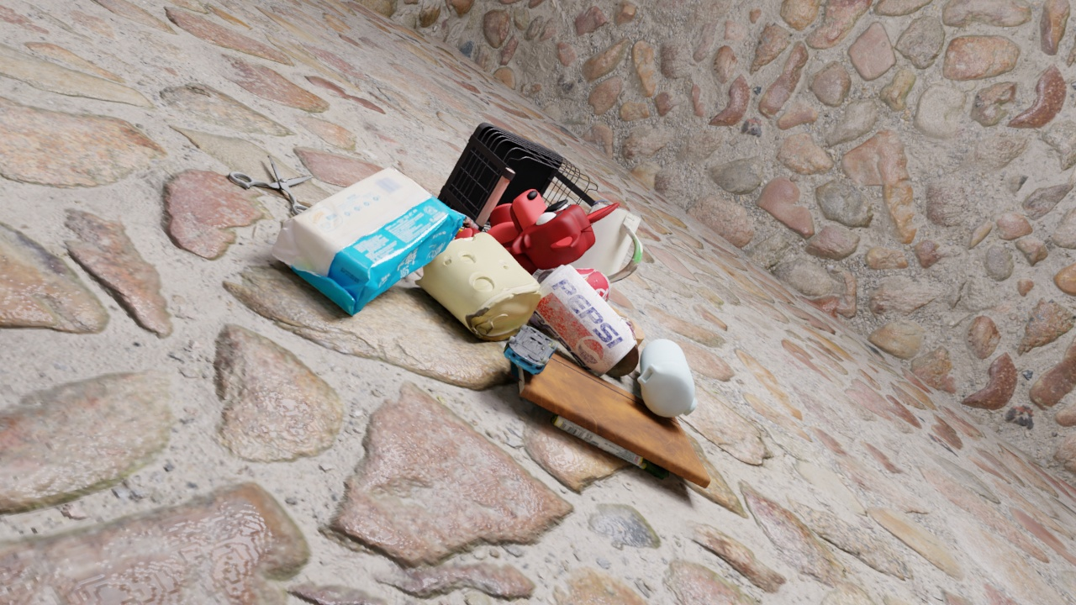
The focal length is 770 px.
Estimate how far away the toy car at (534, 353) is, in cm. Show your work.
Opposite edges: (510, 338), (548, 361)
Actual span across the line of sight ≈ 4.8 cm
Span in pixels = √((548 - 510)² + (361 - 338)²) = 44 px
Depth = focal length × actual span / span in pixels = 770 × 4.8 / 44 = 84.0 cm
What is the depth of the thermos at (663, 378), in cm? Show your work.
Opposite edges: (666, 339), (666, 417)
Actual span across the line of sight ≈ 10.3 cm
Span in pixels = 417 - 339 = 78 px
Depth = focal length × actual span / span in pixels = 770 × 10.3 / 78 = 101.7 cm
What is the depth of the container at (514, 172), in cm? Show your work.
Opposite edges: (469, 137), (591, 205)
Actual span across the line of sight ≈ 23.1 cm
Span in pixels = √((591 - 469)² + (205 - 137)²) = 140 px
Depth = focal length × actual span / span in pixels = 770 × 23.1 / 140 = 127.0 cm
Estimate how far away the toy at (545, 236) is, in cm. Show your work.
Opposite edges: (491, 211), (615, 210)
Actual span across the line of sight ≈ 17.1 cm
Span in pixels = √((615 - 491)² + (211 - 210)²) = 124 px
Depth = focal length × actual span / span in pixels = 770 × 17.1 / 124 = 106.2 cm
